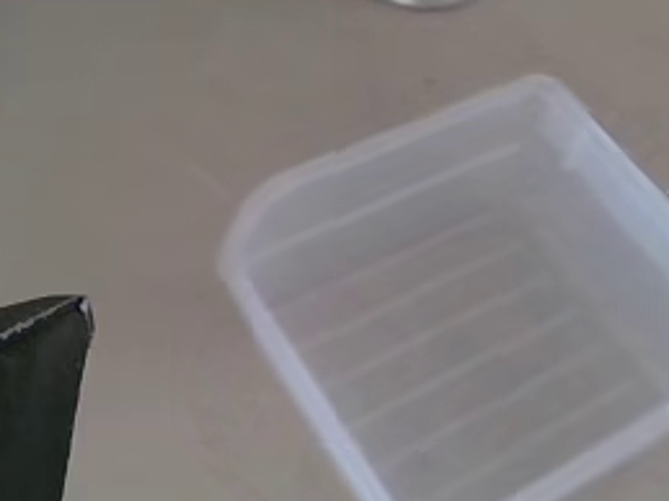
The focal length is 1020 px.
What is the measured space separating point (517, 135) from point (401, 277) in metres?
0.07

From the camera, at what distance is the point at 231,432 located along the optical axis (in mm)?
266

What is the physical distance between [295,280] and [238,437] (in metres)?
0.05

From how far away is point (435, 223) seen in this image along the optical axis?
309 millimetres

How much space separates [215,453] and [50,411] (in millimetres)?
176

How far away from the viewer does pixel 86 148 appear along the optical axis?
31.1cm

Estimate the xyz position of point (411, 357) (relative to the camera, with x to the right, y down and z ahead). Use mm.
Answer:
(21, 30, 284)

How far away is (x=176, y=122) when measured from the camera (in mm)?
320

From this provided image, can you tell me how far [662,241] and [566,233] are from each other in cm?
2.9

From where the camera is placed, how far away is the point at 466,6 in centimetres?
36.4

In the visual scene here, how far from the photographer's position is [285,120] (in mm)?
326

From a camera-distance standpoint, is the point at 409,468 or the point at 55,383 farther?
the point at 409,468

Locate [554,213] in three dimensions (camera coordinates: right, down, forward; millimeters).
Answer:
(67, -12, 313)

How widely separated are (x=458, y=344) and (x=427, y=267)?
0.03 metres

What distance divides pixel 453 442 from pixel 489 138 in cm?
10.5

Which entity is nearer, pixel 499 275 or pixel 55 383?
pixel 55 383

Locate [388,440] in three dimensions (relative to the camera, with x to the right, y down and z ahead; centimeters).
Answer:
(1.4, 5.0, 26.9)

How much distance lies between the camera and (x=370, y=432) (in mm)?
269

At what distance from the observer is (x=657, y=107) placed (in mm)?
345

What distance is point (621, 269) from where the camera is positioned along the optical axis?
0.30 meters

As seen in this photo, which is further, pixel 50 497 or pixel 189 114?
pixel 189 114
